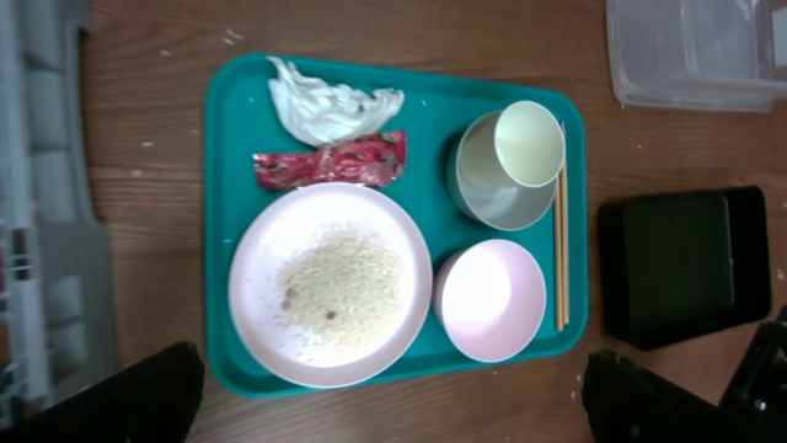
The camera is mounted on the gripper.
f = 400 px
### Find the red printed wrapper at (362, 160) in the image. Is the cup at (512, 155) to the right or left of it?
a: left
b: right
b

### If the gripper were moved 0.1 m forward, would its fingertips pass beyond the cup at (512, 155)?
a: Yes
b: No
b

